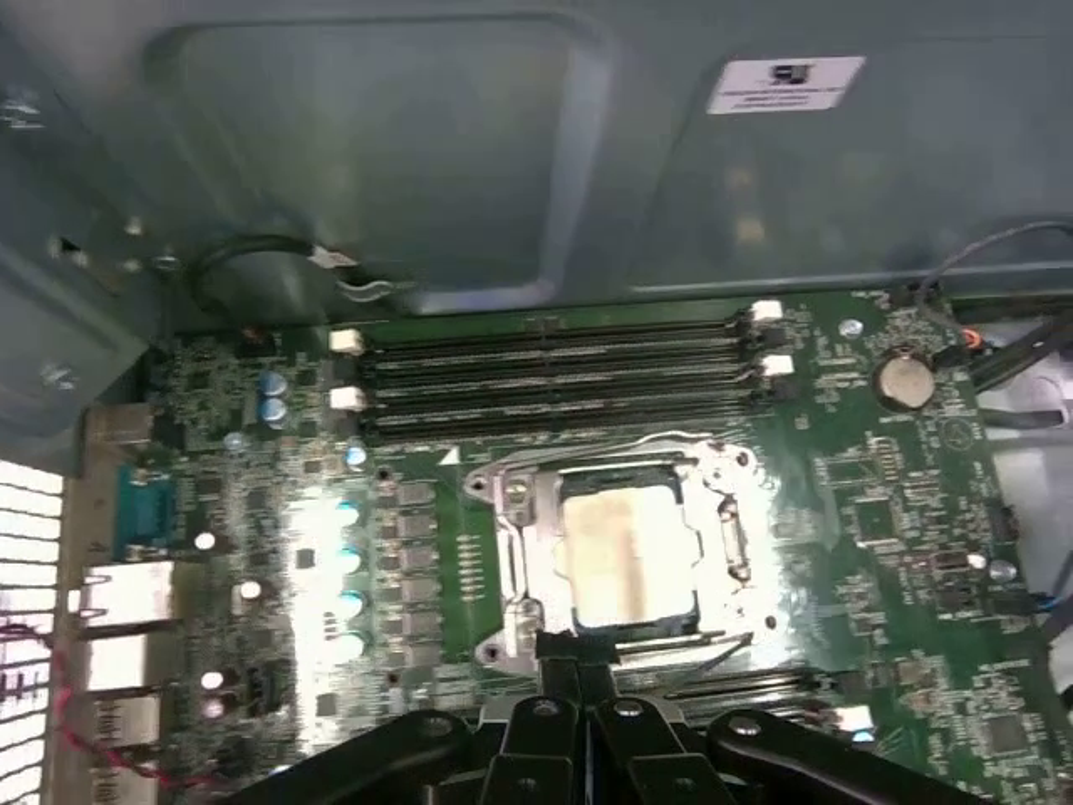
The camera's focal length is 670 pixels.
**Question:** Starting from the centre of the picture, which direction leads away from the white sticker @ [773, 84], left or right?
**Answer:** Left.

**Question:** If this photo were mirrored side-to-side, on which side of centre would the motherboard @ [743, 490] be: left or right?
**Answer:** Left.

